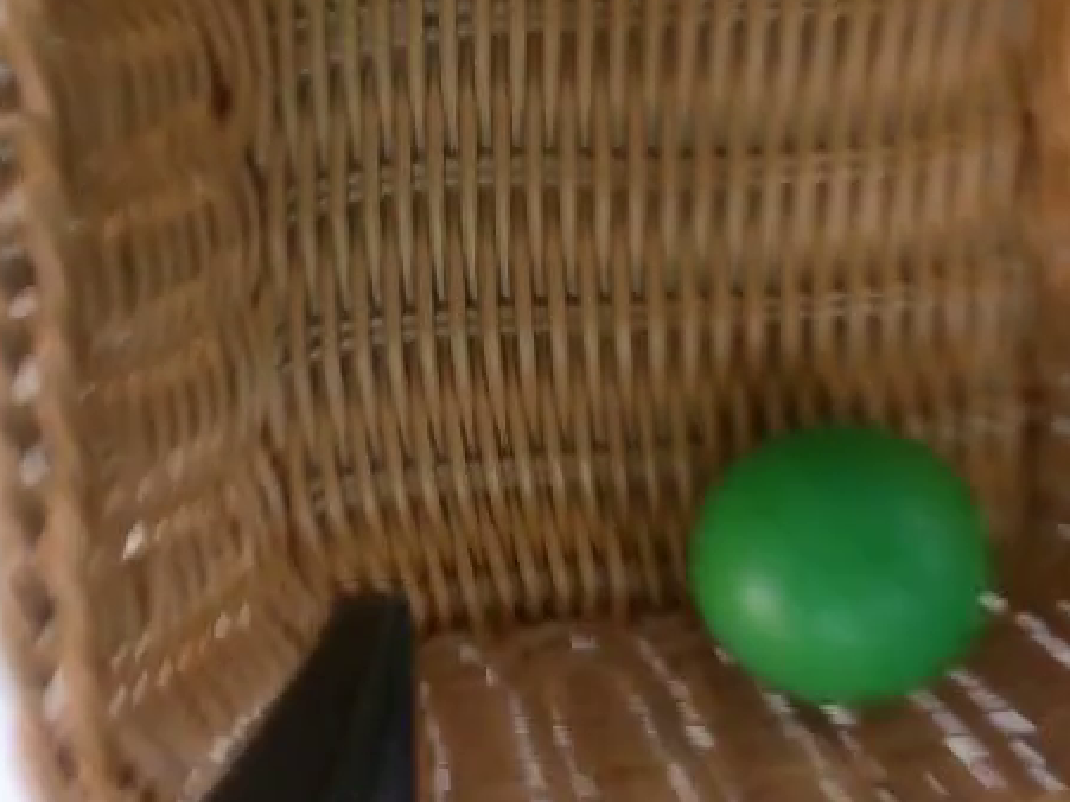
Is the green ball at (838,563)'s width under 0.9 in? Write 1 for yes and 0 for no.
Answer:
0
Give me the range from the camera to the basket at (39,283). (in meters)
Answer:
0.197 m
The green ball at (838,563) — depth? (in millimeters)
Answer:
205 mm
